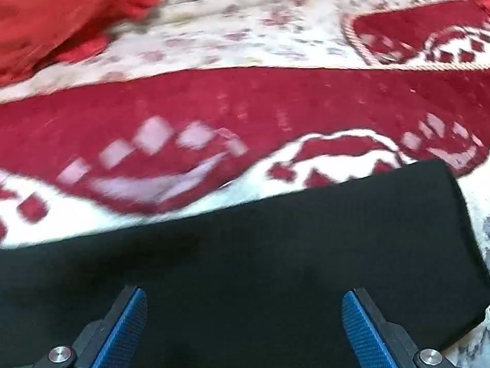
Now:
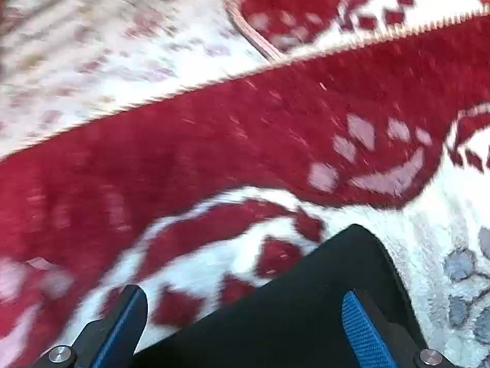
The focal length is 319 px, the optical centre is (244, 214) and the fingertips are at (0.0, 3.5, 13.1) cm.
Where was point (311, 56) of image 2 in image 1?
[406, 69]
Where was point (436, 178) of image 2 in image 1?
[483, 166]
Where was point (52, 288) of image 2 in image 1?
[233, 149]
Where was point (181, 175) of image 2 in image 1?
[324, 113]
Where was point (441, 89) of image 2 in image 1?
out of view
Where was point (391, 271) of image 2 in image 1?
[459, 196]
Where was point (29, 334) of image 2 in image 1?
[206, 174]
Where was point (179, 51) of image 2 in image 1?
[305, 44]
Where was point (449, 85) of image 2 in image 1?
out of view
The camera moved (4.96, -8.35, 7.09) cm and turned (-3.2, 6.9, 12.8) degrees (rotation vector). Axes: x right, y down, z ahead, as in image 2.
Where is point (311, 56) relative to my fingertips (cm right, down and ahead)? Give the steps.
Match in image 1: (406, 69)
Lens distortion: too large to triangulate
Depth by eye: about 23.5 cm
Right of the camera: about 5.5 cm
Down from the camera: about -12.9 cm
Offset = (right, down, depth) - fingertips = (5.5, -12.9, 23.5) - (0.0, 3.5, 13.1) = (5.5, -16.4, 10.4) cm
Between the fingers? no
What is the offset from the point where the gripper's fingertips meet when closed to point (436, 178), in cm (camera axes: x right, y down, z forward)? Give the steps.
Match in image 1: (483, 166)
Lens distortion: too large to triangulate
Depth by eye: about 20.1 cm
Right of the camera: about 14.0 cm
Down from the camera: about -2.6 cm
Offset = (right, down, depth) - fingertips = (14.0, -2.6, 20.1) - (0.0, 3.5, 13.1) = (14.0, -6.1, 7.0) cm
Between the fingers? no
